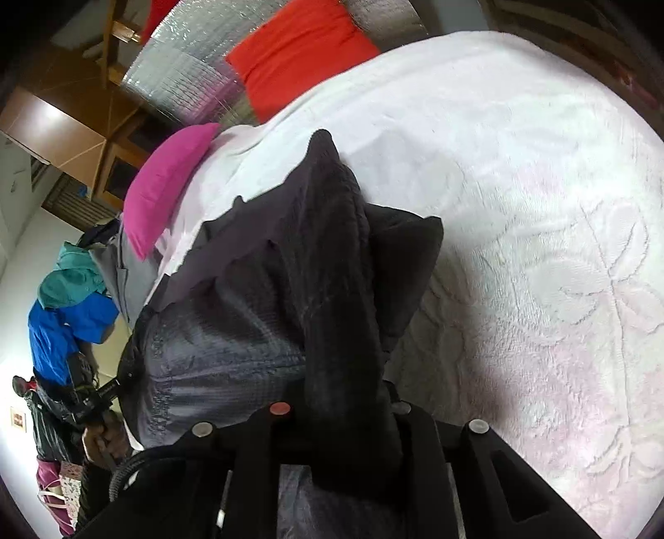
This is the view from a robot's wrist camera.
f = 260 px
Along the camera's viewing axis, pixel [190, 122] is 28.7 inches out.
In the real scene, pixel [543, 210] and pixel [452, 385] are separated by 4.9 inches, point to point.
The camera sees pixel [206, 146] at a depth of 18.1 inches.
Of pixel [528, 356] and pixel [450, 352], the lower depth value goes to pixel [528, 356].
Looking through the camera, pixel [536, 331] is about 4.1 inches away.
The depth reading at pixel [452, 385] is 4.7 inches.
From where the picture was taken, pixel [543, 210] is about 4.6 inches away.
